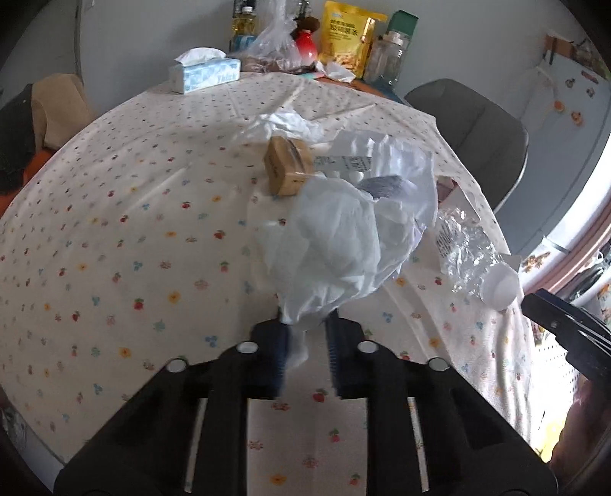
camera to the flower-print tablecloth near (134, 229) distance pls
Approx. 14.4 centimetres.
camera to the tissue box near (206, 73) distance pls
Approx. 34.5 centimetres.
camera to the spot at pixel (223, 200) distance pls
Approx. 17.5 centimetres.
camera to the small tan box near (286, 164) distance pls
Approx. 16.7 centimetres.
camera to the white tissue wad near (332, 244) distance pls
Approx. 9.9 centimetres.
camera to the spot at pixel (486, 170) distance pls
Approx. 53.7 centimetres.
